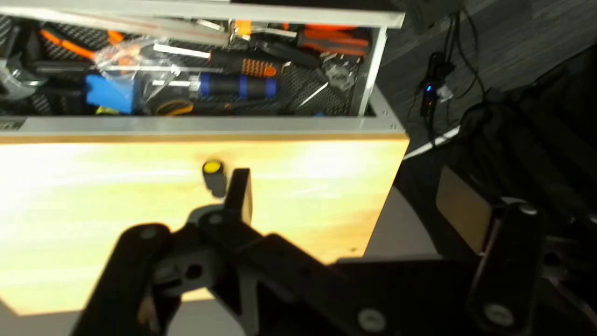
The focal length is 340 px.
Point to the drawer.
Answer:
[374,70]

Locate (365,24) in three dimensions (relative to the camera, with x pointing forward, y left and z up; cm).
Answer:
(46.1, -9.1, 19.6)

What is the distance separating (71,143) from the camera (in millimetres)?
473

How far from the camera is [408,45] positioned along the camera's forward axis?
4.987 feet

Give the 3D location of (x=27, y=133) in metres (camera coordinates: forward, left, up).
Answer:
(0.476, 0.376, 0.050)

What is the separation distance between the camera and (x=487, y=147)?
1.712 metres

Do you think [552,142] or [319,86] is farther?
[552,142]

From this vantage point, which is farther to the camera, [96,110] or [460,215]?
[96,110]

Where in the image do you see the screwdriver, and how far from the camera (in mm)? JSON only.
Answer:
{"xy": [215, 181], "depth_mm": 514}

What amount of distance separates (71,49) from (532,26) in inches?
70.75

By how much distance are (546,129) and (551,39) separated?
42.9 cm

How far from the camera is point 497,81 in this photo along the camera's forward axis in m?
1.716

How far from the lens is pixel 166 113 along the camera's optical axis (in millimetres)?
557

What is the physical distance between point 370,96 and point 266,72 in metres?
0.202

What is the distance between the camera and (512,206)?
0.115 m

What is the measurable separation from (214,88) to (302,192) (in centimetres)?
22.9

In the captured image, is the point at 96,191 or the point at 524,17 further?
the point at 524,17

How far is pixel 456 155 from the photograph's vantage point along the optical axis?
6.027 feet

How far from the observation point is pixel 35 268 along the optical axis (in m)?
0.622
